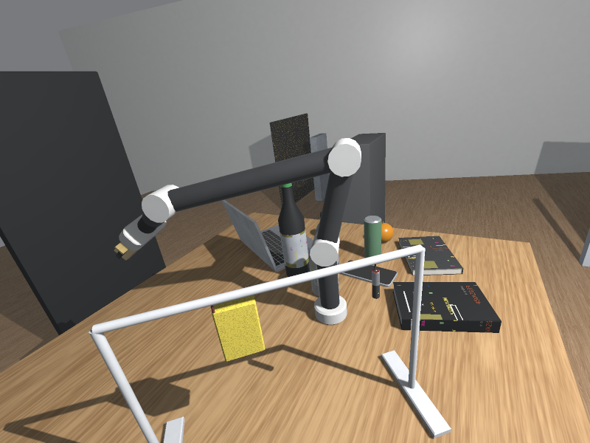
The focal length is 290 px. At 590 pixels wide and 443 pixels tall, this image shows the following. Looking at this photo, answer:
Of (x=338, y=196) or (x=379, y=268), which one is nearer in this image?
(x=338, y=196)

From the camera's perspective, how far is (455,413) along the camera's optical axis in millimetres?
476

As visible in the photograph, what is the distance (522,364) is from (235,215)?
0.829 m

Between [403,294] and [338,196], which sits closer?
[338,196]

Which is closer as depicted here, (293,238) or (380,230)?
(293,238)

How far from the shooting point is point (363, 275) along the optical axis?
0.837m

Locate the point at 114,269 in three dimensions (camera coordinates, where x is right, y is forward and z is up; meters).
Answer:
(-1.102, 1.756, -0.291)

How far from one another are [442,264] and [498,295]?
5.89 inches

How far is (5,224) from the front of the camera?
1.309 m

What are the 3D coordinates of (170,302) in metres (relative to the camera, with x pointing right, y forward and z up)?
(-0.365, 0.843, -0.237)

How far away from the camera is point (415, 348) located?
0.472m

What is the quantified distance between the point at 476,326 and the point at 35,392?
0.950 meters

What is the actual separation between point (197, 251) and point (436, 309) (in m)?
0.849

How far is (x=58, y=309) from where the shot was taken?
152.3cm

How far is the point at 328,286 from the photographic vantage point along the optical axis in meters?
0.660

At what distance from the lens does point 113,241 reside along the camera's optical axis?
1731 millimetres

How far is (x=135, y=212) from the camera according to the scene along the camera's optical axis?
6.011ft

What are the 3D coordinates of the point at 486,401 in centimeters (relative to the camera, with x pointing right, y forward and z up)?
(32.5, 48.8, -30.5)

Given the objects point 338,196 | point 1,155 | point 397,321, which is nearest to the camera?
point 338,196

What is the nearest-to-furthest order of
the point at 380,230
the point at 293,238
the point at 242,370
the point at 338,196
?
the point at 338,196 < the point at 242,370 < the point at 293,238 < the point at 380,230

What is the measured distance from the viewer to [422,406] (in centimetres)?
48.1

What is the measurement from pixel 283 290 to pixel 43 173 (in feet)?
4.596

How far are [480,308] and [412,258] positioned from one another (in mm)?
254
